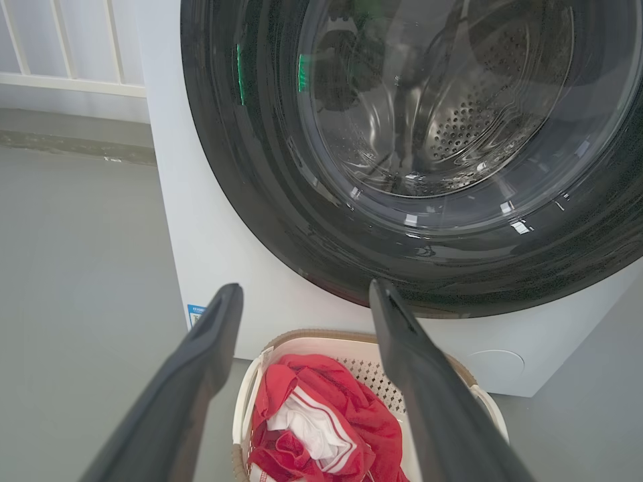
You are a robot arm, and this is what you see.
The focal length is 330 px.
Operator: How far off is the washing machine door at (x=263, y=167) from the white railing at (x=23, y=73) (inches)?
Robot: 50.9 inches
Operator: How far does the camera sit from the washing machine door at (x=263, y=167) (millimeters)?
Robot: 317 millimeters
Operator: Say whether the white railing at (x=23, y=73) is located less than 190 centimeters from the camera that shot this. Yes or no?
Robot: Yes
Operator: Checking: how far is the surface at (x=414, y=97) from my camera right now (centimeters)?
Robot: 32.9 centimeters
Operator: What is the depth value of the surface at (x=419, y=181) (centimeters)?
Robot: 37.9 centimeters
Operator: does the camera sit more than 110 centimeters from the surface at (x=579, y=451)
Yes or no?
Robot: No
